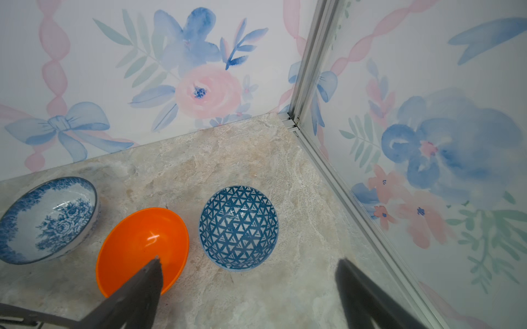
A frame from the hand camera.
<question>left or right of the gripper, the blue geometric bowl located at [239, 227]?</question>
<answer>left</answer>
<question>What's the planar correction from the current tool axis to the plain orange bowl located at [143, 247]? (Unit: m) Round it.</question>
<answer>left: 0.15 m, down: 0.13 m</answer>
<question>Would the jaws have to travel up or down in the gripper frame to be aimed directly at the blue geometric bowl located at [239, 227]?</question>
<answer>down</answer>
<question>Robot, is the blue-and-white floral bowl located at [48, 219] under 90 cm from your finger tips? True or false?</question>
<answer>true</answer>
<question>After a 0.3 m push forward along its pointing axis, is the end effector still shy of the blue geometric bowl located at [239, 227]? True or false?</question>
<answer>false</answer>
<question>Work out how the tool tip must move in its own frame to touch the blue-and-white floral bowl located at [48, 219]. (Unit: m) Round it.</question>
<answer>left: 0.32 m, down: 0.12 m, forward: 0.17 m</answer>
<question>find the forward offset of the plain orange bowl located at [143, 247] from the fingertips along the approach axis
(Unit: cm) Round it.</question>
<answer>13 cm</answer>
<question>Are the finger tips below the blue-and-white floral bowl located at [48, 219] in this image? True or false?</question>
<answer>true</answer>
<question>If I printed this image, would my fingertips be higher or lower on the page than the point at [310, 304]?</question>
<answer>higher</answer>
